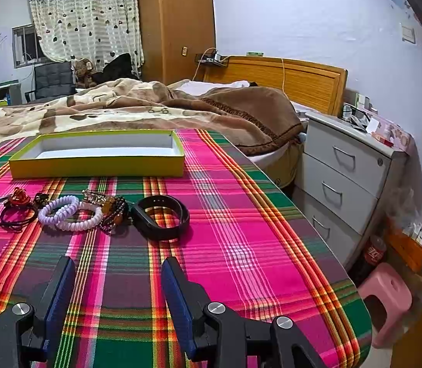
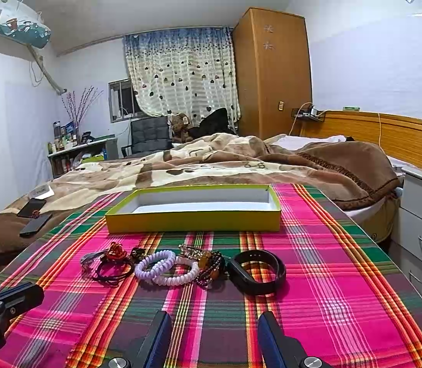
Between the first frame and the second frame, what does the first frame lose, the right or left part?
Left
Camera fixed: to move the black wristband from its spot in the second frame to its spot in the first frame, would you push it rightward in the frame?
No
